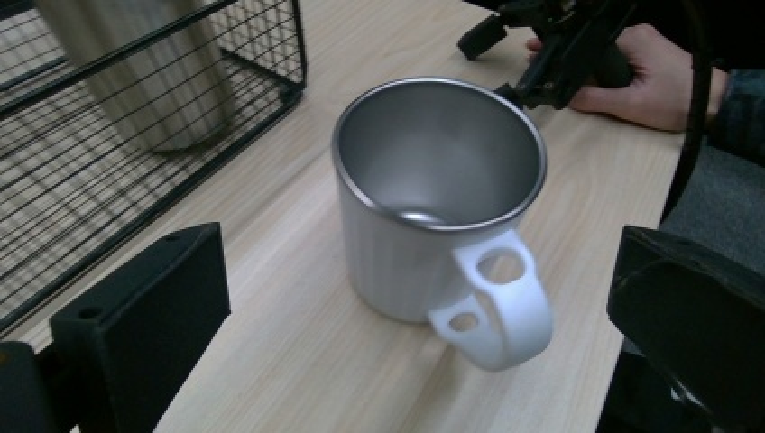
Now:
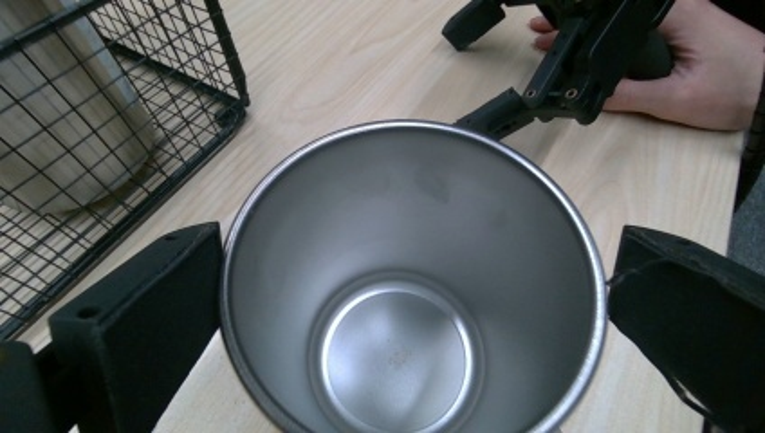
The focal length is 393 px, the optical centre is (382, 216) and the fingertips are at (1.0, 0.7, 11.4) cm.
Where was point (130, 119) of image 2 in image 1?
[222, 91]
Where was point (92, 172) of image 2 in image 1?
[191, 126]
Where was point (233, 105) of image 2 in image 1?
[293, 87]
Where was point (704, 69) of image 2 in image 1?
[653, 82]
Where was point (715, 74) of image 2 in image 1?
[660, 86]
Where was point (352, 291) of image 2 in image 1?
[389, 211]
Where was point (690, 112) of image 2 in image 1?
[642, 114]
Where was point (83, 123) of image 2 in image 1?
[193, 90]
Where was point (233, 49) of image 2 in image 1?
[304, 42]
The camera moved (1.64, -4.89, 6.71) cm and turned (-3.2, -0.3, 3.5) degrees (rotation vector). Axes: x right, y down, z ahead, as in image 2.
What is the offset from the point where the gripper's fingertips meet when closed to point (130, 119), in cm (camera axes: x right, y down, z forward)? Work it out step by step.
Match in image 1: (222, 91)
Lens distortion: small
Corrected for the turn = (222, 91) rotated by (3.2, 0.3, -3.5) degrees = (213, 77)
Disparity in x = 213 - 130 = 83 px
Pixels from centre = 213 - 382 = -169 px
Depth = (focal length * move right - pixels from centre * move ahead) / disparity = (393 * 1.64 - (-169) * 6.71) / 83 = (644.52 - (-1133.99)) / 83 = 1778.51 / 83 = 21.4 cm
Right of the camera: about -13.9 cm
Down from the camera: about -5.3 cm
From the fingertips = (right, down, depth) - fingertips = (-13.9, -5.3, 21.4) - (1.0, 0.7, 11.4) = (-14.9, -6.0, 10.0) cm
Between the fingers? no
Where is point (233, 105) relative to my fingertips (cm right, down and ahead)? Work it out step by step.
Match in image 1: (293, 87)
Lens distortion: small
Corrected for the turn = (293, 87) rotated by (3.2, 0.3, -3.5) degrees = (285, 68)
Disparity in x = 285 - 233 = 52 px
Pixels from centre = 285 - 382 = -97 px
Depth = (focal length * move right - pixels from centre * move ahead) / disparity = (393 * 1.64 - (-97) * 6.71) / 52 = (644.52 - (-650.87)) / 52 = 1295.39 / 52 = 24.9 cm
Right of the camera = (x - centre x) * depth / focal length = (233 - 382) * 24.9 / 393 = -9.4 cm
Down from the camera = (y - centre y) * depth / focal length = (105 - 216) * 24.9 / 393 = -7.0 cm
From the fingertips = (right, down, depth) - fingertips = (-9.4, -7.0, 24.9) - (1.0, 0.7, 11.4) = (-10.4, -7.7, 13.5) cm
Between the fingers? no
